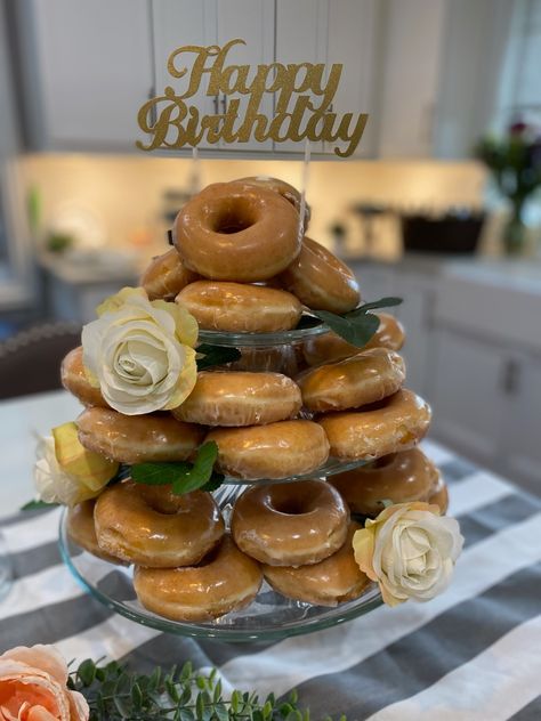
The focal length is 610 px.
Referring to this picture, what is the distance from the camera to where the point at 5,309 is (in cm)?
235

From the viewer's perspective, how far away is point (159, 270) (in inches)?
23.8

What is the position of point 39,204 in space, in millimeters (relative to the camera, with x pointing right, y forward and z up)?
(-885, 2346, 597)

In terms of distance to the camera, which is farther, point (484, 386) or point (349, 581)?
point (484, 386)

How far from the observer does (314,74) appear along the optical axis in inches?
20.7

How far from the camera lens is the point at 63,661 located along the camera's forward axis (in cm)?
47

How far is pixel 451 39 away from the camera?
2326 mm

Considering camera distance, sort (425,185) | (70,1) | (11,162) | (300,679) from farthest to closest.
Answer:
(425,185), (11,162), (70,1), (300,679)

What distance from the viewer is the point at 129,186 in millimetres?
2545

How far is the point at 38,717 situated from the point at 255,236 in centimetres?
40

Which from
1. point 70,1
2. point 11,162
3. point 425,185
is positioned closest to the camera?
point 70,1

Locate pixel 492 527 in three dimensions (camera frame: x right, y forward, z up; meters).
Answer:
(0.31, 0.85, -0.23)

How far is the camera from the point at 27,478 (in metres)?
0.98

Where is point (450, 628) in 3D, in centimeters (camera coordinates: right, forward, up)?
(20, 68, -30)

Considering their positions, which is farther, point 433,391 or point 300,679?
point 433,391

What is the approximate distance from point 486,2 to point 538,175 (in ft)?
2.36

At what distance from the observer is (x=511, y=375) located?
6.65 ft

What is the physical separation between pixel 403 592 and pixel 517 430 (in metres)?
1.68

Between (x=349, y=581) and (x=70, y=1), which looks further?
(x=70, y=1)

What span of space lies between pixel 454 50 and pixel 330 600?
7.83 ft

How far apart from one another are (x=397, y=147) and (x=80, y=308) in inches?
53.8

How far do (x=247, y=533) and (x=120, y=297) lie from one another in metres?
0.24

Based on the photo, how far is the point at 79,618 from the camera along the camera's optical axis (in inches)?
27.2
